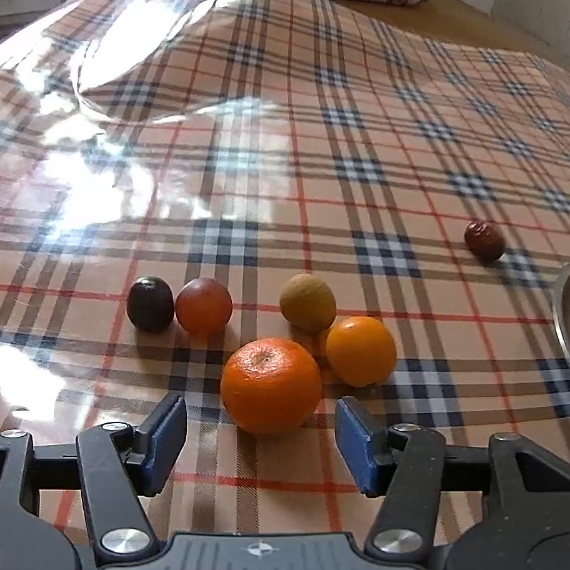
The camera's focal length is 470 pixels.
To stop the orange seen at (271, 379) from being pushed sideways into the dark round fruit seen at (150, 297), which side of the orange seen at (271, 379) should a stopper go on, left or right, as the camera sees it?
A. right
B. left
B. left
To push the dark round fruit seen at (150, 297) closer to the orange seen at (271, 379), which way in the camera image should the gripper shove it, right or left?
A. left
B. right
B. right
